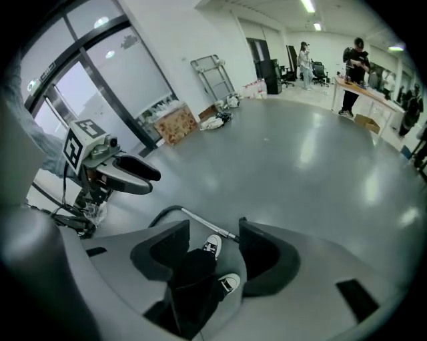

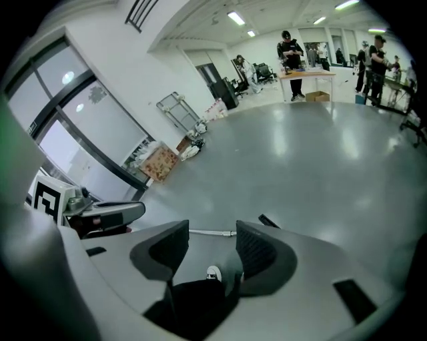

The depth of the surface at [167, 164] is 1.824 m.
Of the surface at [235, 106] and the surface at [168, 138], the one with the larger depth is the surface at [235, 106].
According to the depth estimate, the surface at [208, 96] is 2.780 m from the camera.
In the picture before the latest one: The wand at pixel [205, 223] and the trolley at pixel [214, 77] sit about 2.299 m from each other.
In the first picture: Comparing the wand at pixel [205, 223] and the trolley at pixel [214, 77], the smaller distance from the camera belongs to the wand.
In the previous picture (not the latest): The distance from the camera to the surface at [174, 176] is 1.103 m.
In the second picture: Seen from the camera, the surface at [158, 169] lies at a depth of 1.696 m.
